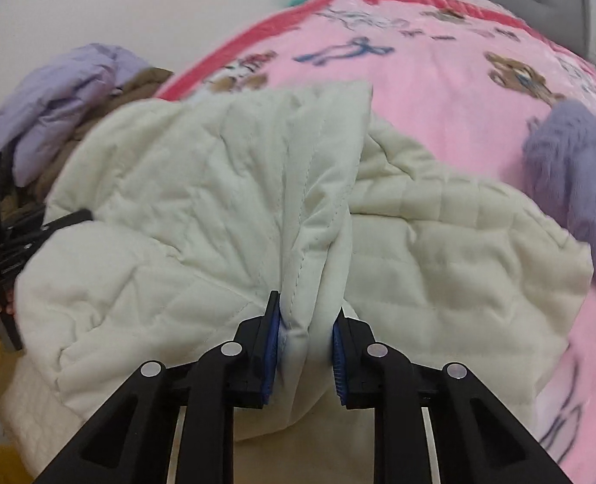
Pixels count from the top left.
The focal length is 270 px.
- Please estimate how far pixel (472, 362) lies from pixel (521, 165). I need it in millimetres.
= 225
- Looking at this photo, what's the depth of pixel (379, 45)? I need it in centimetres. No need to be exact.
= 39
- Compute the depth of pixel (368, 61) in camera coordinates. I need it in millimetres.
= 352
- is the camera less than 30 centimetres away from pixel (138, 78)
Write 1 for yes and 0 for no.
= 0
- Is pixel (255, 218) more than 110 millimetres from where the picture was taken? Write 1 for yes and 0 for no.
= 1
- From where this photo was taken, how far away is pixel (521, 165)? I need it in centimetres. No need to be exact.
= 19
